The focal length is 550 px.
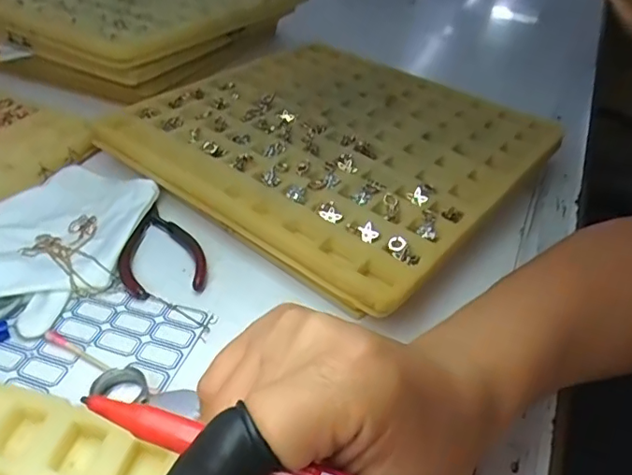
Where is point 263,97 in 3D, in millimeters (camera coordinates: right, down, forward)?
(-42, -111, 432)

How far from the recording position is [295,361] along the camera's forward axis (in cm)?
15.3

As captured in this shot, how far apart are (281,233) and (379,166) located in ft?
0.32

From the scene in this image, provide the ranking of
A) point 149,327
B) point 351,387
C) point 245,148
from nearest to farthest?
point 351,387 → point 149,327 → point 245,148

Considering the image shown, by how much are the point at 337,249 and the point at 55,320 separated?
15.4 cm

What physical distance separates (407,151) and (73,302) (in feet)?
0.78

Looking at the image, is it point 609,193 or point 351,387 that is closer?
point 351,387

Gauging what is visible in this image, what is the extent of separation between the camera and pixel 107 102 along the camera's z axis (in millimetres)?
485

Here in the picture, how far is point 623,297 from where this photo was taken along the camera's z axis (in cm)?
28.2

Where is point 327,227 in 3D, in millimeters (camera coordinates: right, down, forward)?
(7, -6, 310)

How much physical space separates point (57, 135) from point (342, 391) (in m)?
0.35

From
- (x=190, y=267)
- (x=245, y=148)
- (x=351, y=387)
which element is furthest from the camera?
(x=245, y=148)

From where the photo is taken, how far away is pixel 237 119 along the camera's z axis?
40.6 cm

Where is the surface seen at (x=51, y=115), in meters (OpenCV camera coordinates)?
(-0.206, -0.095, 0.425)

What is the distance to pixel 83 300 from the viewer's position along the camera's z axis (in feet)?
0.98

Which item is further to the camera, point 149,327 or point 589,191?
point 589,191

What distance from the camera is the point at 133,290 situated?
0.30m

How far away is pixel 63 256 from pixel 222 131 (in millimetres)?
142

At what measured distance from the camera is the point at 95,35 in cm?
42.8

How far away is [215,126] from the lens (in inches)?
15.54

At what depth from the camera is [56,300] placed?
0.954ft

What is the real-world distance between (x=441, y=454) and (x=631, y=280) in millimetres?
182

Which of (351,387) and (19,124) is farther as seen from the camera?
(19,124)
